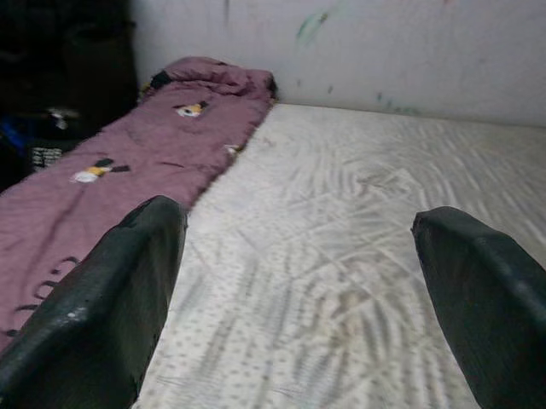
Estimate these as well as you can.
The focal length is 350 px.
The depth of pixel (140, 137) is 99.7 centimeters.
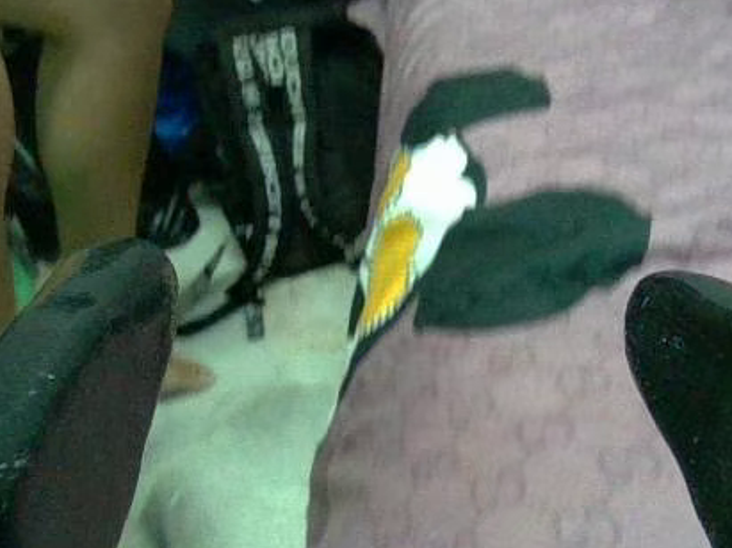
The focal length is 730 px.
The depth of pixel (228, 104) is 97.5 centimeters.
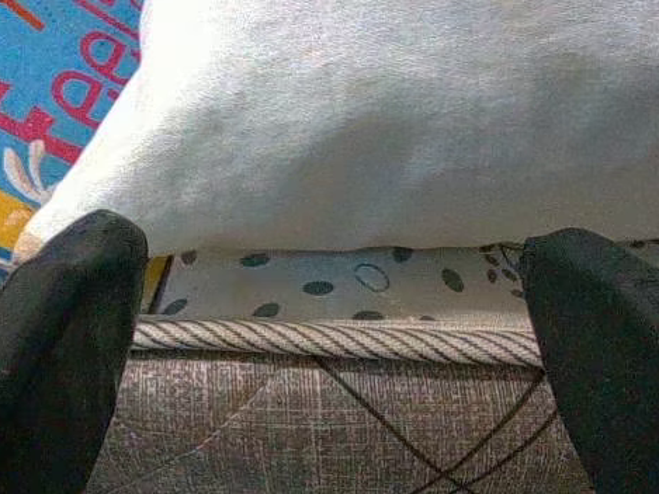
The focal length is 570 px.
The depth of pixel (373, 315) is 16.2 centimeters.
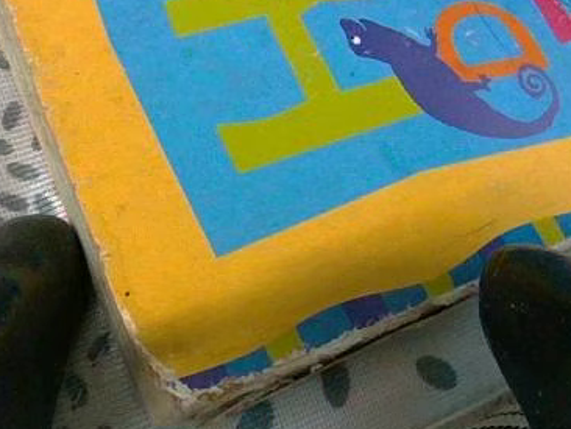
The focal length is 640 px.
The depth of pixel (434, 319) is 11.5 centimeters.
